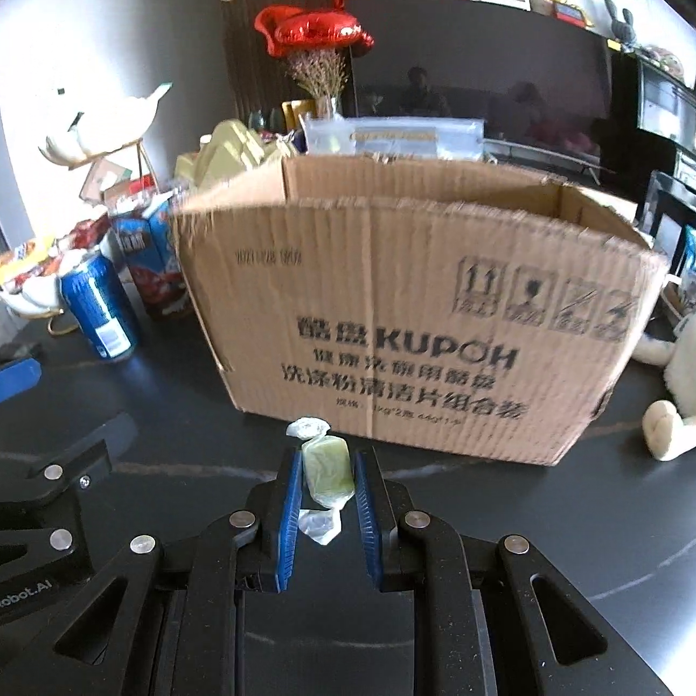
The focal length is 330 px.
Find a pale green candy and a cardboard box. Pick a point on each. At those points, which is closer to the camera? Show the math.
Pale green candy: at (327, 471), depth ~ 11.5 cm
Cardboard box: at (360, 298), depth ~ 13.8 cm
Depths: 11.5 < 13.8
Answer: pale green candy
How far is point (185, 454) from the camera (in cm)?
22.1
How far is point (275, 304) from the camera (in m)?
0.16
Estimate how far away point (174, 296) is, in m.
0.33
